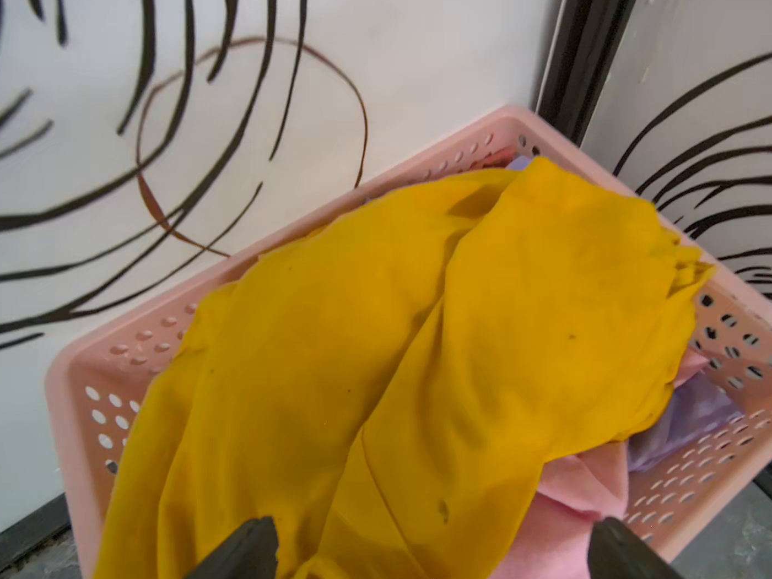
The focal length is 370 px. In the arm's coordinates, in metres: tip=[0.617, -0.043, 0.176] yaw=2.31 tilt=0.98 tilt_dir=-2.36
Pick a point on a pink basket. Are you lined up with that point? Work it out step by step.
Pink basket: pixel (64, 431)
Going straight down, the gripper lands at: (441, 541)
Gap right in the picture ≈ -0.189 m
Gap up in the picture ≈ 0.044 m
Picture right, in the arm's axes = (cos(yaw), sin(yaw)) = (cos(2.31), sin(2.31)) = (-0.674, 0.739)
Picture up, in the arm's axes = (-sin(yaw), cos(yaw)) = (-0.739, -0.674)
Move = gap right × picture right + gap up × picture up = -0.189 × (-0.674, 0.739) + 0.044 × (-0.739, -0.674) = (0.095, -0.169) m
New position = tip + move = (0.617, -0.043) + (0.095, -0.169) = (0.712, -0.212) m
Length of the move = √(0.095² + (-0.169)²) = 0.194 m
Lined up (within 0.02 m)? 0.194 ≥ 0.02, so no
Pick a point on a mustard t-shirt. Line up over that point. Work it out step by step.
Mustard t-shirt: pixel (401, 351)
Going straight down, the gripper lands at: (441, 541)
Gap right in the picture ≈ -0.016 m
Gap up in the picture ≈ 0.064 m
Picture right, in the arm's axes = (cos(yaw), sin(yaw)) = (cos(2.31), sin(2.31)) = (-0.674, 0.739)
Picture up, in the arm's axes = (-sin(yaw), cos(yaw)) = (-0.739, -0.674)
Move = gap right × picture right + gap up × picture up = -0.016 × (-0.674, 0.739) + 0.064 × (-0.739, -0.674) = (-0.037, -0.055) m
New position = tip + move = (0.617, -0.043) + (-0.037, -0.055) = (0.580, -0.098) m
Length of the move = √((-0.037)² + (-0.055)²) = 0.066 m
Lined up already (within 0.02 m)? 0.066 ≥ 0.02, so no
